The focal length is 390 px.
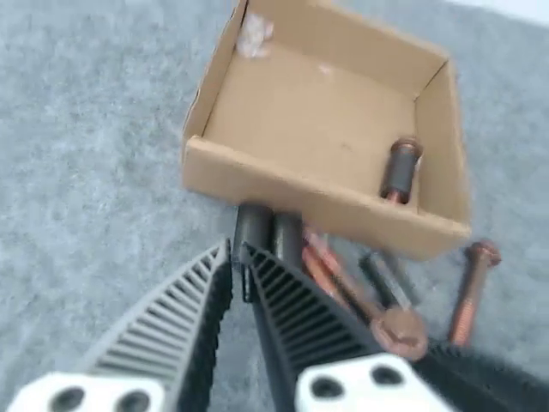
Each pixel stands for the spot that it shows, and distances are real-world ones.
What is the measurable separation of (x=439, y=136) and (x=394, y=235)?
9.5 centimetres

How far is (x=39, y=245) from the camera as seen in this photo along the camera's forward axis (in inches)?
7.10

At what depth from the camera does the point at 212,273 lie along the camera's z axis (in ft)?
0.355

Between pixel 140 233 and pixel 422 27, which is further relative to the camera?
pixel 422 27

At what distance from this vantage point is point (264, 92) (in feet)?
0.873

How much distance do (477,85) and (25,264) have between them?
0.368 m

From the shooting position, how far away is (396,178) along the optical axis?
9.53 inches

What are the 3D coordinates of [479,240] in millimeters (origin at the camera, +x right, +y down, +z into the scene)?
(131, 21, 249)

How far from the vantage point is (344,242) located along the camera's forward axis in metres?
0.226

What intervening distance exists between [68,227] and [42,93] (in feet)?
0.292

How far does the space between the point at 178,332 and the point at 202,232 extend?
11.6 cm

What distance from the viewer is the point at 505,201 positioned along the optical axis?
0.282 meters

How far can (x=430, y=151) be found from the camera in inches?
10.58

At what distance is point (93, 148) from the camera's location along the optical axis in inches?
8.41

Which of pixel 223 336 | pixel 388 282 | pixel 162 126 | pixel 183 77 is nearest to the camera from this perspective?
pixel 223 336

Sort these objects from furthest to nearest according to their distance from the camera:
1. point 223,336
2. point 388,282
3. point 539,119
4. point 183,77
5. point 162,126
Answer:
1. point 539,119
2. point 183,77
3. point 162,126
4. point 388,282
5. point 223,336

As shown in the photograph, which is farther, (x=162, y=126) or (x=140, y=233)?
(x=162, y=126)

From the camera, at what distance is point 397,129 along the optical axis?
288 mm

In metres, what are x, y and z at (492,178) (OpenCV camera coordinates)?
(0.164, -0.022, 0.291)

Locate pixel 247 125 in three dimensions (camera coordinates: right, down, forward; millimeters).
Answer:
(-17, -52, 248)

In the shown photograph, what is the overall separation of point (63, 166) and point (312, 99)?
166 millimetres

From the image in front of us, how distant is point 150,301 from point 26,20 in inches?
9.51

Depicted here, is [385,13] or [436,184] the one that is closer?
[436,184]
